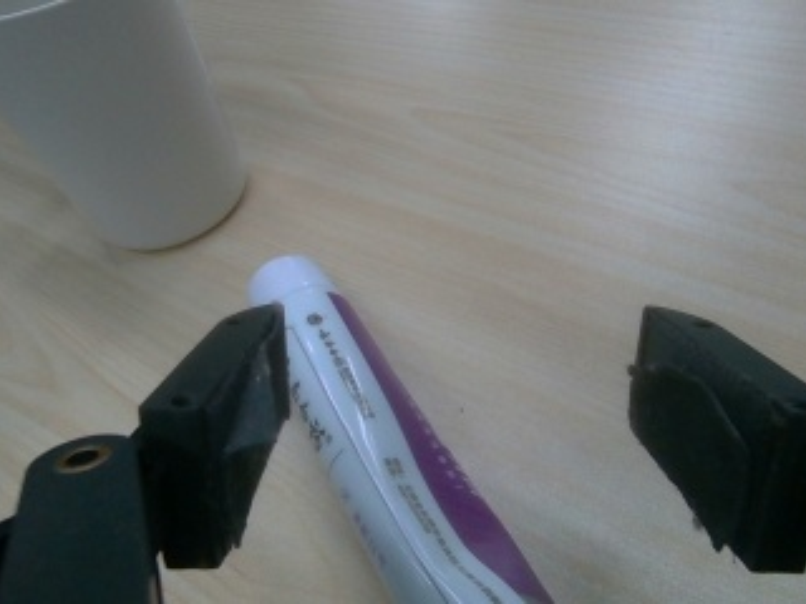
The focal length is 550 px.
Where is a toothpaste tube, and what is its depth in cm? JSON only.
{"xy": [444, 557], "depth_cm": 11.1}
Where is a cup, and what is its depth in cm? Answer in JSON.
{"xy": [86, 69], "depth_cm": 16.8}
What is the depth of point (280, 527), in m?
0.15
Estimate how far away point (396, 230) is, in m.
0.22
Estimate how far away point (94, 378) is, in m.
0.19
